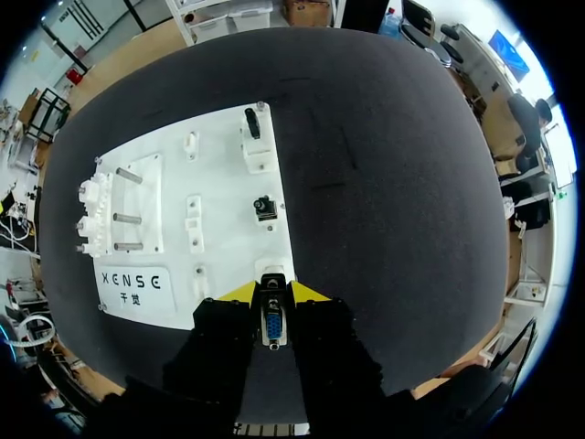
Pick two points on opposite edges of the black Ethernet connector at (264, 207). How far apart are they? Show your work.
Actual size ≈ 2.1 cm
Edges: (263, 196), (267, 220)
Apparent size = sqrt((267 - 263)^2 + (220 - 196)^2) = 24 px
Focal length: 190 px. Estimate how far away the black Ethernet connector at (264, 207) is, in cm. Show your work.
Depth = focal length * actual size / apparent size = 190 * 2.1 / 24 = 16.6 cm
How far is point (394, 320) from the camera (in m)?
0.177
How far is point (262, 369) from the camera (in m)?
0.171
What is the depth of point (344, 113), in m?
0.211
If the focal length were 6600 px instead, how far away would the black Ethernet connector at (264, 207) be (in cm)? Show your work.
Depth = focal length * actual size / apparent size = 6600 * 2.1 / 24 = 577.5 cm
